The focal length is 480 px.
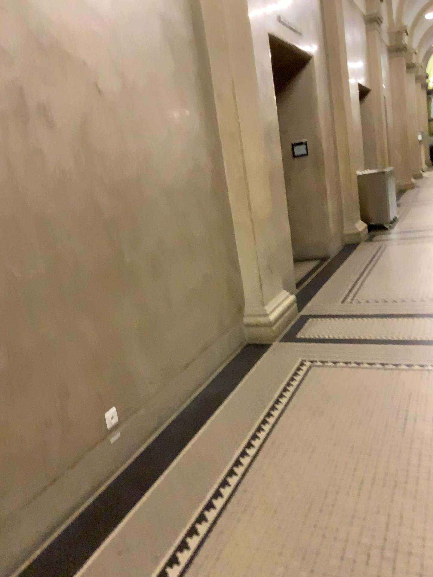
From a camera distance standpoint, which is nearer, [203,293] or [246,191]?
[203,293]

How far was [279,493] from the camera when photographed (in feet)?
6.95

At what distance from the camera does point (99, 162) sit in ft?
8.14

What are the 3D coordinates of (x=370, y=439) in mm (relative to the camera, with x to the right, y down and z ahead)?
(778, 793, 2408)

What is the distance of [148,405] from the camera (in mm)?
2818

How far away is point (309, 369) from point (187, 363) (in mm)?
853

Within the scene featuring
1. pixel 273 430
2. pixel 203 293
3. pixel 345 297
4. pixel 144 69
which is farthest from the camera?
pixel 345 297

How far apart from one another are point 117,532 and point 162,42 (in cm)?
280

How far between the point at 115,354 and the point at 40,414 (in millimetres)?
549

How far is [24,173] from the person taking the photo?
203 centimetres

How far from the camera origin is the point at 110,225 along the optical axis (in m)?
2.55

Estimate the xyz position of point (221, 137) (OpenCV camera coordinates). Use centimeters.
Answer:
(4, -113, 373)

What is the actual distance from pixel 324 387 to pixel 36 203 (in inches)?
79.7

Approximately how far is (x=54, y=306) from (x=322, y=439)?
1494mm

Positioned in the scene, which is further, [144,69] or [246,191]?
[246,191]

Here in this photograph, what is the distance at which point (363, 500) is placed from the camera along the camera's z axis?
1.99 metres

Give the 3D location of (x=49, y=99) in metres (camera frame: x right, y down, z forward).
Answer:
(-0.76, -0.83, 2.18)

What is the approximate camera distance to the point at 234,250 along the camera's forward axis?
3904 mm

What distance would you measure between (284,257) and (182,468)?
111 inches

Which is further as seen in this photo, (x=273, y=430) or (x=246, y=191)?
(x=246, y=191)

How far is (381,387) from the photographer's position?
2.93 metres

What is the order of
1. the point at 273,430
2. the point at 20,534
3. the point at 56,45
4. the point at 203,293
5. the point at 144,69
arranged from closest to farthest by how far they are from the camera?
the point at 20,534 → the point at 56,45 → the point at 273,430 → the point at 144,69 → the point at 203,293

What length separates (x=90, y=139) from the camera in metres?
2.42
